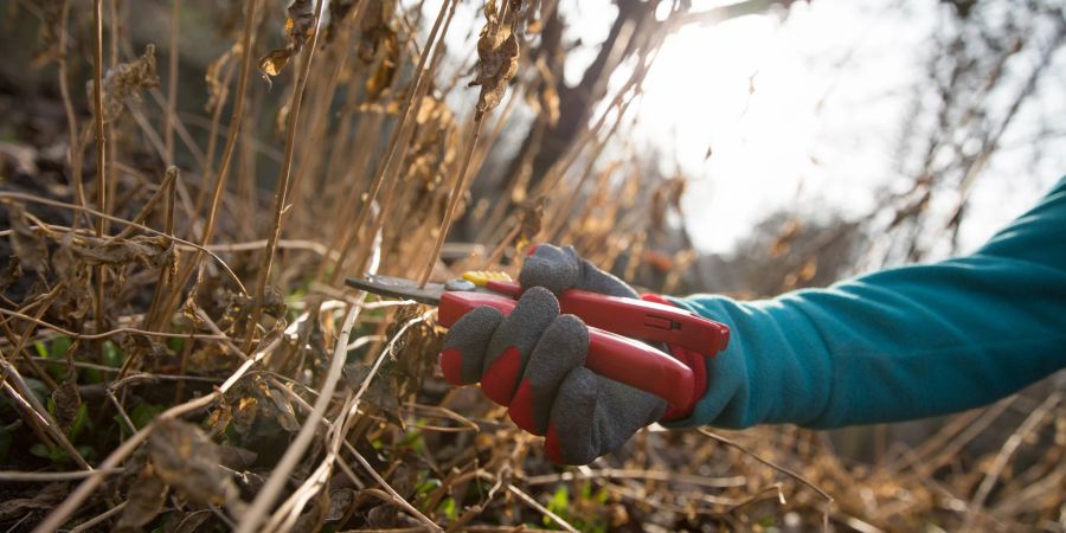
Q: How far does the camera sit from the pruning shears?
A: 43.5 cm
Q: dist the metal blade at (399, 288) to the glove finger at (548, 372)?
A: 11.5 cm
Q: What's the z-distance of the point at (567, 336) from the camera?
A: 35.6 cm
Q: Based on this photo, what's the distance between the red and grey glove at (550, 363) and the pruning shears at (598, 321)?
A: 8.4 cm
